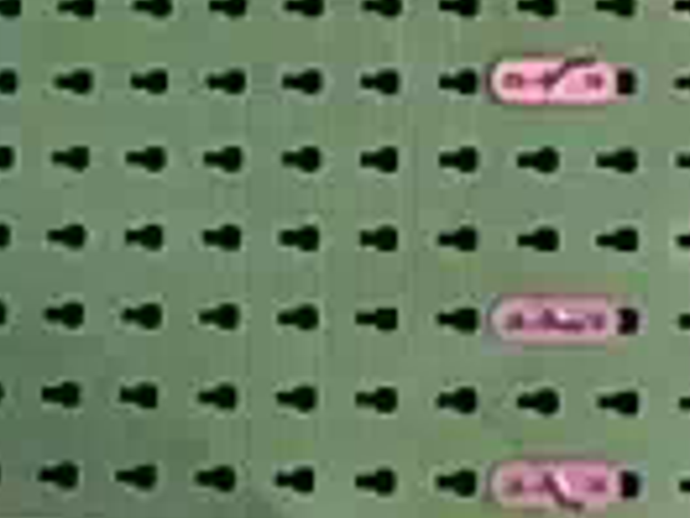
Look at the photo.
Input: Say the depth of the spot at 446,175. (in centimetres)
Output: 70.3 centimetres.
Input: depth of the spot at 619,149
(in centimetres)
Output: 69.2 centimetres.
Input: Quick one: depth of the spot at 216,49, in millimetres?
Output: 719 millimetres.
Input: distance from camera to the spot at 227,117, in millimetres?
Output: 717 millimetres.
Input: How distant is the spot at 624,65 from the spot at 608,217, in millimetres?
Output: 96 millimetres.
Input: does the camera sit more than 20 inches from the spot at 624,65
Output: Yes.
